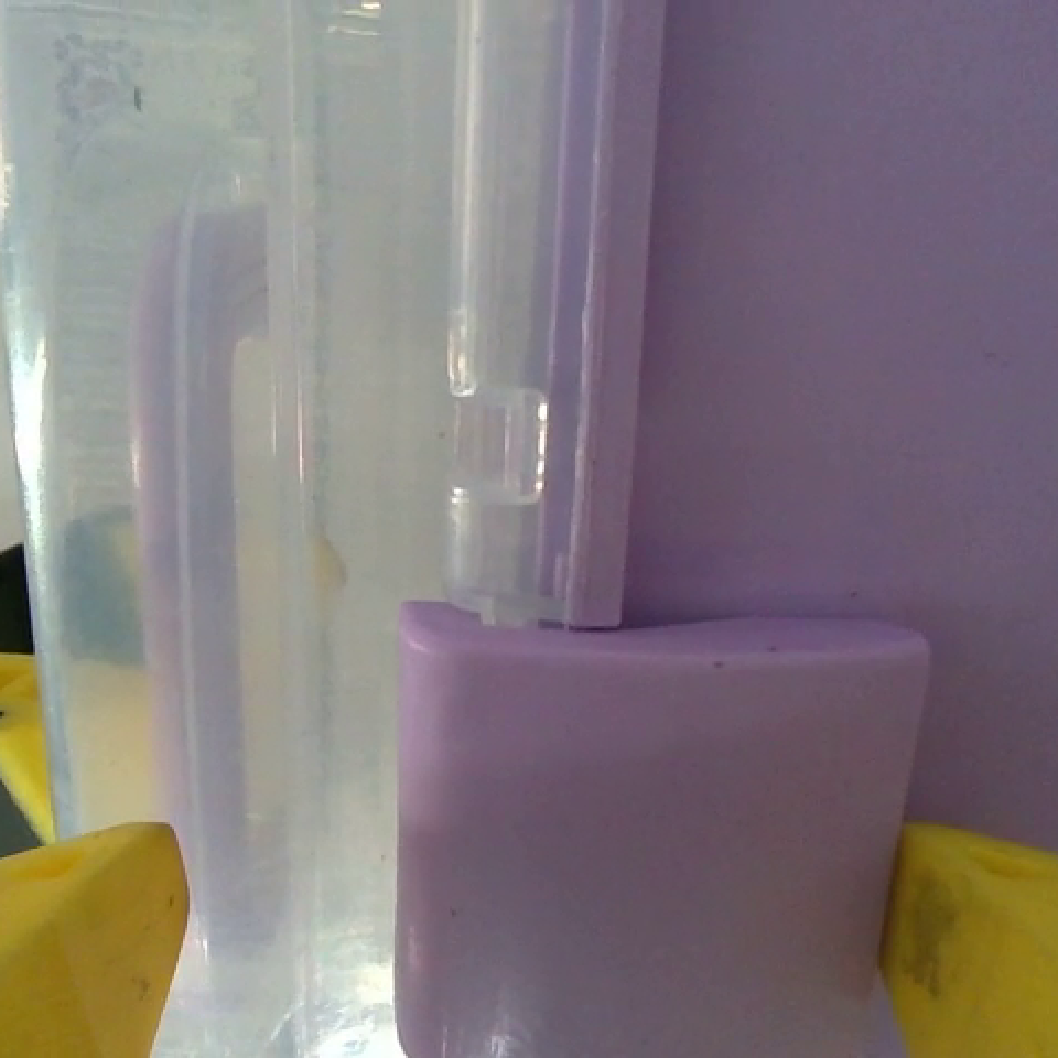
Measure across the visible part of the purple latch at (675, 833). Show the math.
Real size ≈ 4.8 cm
Edges: (399, 829), (897, 837)
Size in pixels = √((897 − 399)² + (837 − 829)²) = 498 px
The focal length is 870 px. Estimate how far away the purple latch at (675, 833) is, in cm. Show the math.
Depth = focal length × real size / size in pixels = 870 × 4.8 / 498 = 8.4 cm
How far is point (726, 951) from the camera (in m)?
0.082
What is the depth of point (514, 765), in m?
0.077
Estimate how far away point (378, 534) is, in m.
0.092
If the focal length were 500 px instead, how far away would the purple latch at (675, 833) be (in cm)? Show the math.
Depth = focal length × real size / size in pixels = 500 × 4.8 / 498 = 4.8 cm
